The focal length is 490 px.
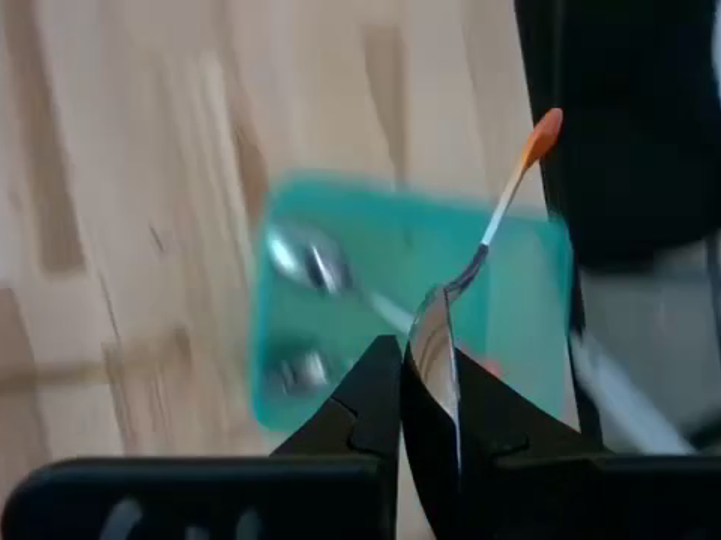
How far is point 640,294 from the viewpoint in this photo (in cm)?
41.2

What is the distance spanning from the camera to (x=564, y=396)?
1.162 feet

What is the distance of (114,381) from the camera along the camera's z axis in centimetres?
25.5

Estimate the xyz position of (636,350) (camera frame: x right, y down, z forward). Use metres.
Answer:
(0.230, 0.067, 0.399)

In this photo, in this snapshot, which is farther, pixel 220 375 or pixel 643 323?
pixel 643 323

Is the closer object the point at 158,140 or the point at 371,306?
the point at 158,140

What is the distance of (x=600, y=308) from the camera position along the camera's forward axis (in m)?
0.40

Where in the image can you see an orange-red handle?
[541, 138]

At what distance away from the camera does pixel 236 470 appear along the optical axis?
34mm

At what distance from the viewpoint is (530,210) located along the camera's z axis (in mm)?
359

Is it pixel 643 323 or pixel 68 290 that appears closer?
pixel 68 290

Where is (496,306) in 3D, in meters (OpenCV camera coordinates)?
(0.096, 0.026, 0.343)

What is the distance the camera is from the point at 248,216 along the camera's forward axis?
0.28m

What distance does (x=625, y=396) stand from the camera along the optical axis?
371 millimetres

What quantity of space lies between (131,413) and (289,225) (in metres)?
0.13

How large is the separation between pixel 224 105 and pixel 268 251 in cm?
8.7

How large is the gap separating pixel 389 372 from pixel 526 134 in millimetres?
323

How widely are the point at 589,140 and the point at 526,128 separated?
87mm
